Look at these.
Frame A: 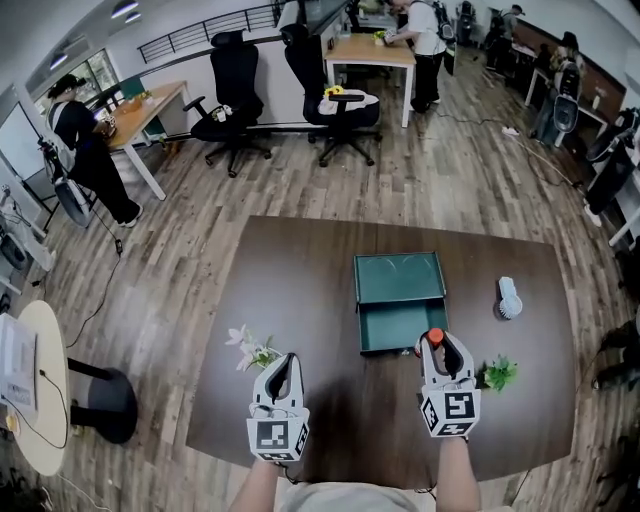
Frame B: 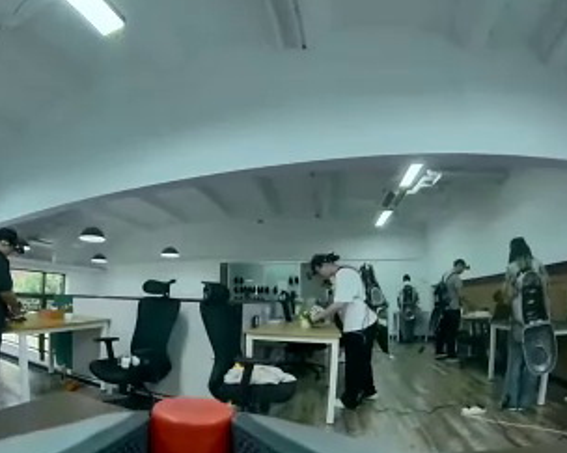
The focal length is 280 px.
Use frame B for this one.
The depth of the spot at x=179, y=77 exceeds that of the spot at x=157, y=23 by 1.7 ft.
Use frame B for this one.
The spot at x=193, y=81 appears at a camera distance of 9.1 ft.
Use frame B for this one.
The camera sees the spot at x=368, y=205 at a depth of 18.9 ft.
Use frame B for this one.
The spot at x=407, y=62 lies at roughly 8.1 ft from the camera.
